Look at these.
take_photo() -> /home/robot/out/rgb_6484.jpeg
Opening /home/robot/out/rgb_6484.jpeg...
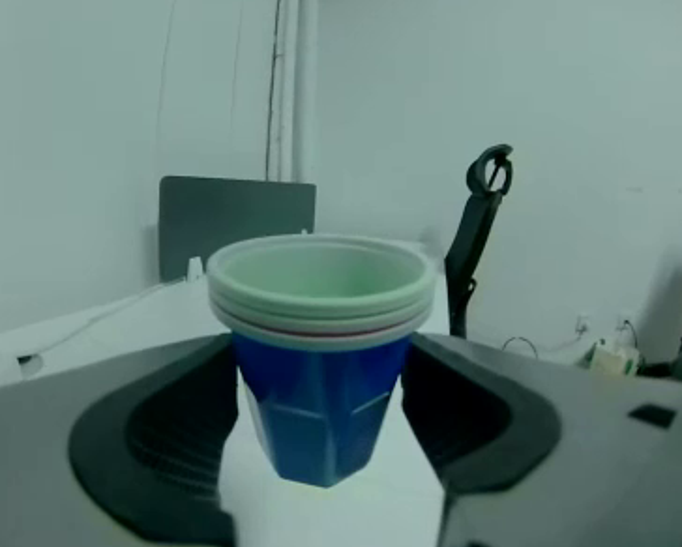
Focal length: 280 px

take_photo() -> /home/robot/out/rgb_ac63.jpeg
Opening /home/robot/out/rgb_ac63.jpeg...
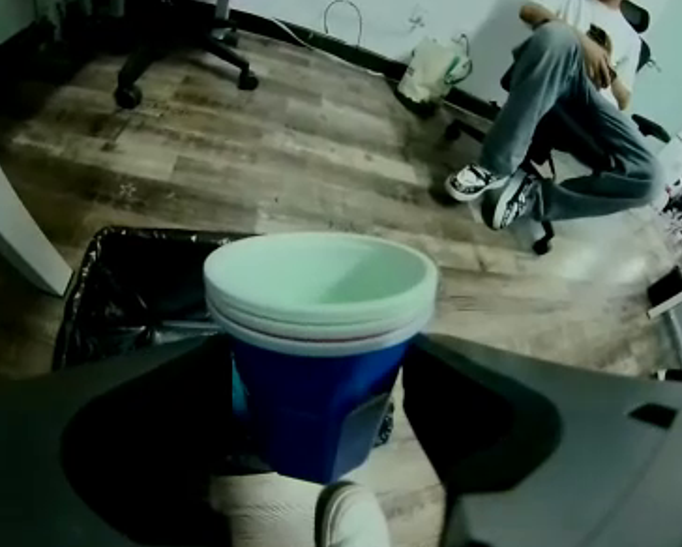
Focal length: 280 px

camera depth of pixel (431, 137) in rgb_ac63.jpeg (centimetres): 111.1
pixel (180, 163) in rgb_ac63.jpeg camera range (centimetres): 57.8
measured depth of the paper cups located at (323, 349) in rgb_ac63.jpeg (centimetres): 6.5
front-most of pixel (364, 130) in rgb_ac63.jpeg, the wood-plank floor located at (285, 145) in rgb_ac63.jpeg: wood-plank floor located at (285, 145) in rgb_ac63.jpeg
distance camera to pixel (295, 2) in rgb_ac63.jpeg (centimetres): 86.9
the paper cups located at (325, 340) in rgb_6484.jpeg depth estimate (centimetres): 6.5
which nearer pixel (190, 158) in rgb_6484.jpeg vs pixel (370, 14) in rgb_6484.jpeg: pixel (190, 158) in rgb_6484.jpeg
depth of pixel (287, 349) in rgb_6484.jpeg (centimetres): 6.8
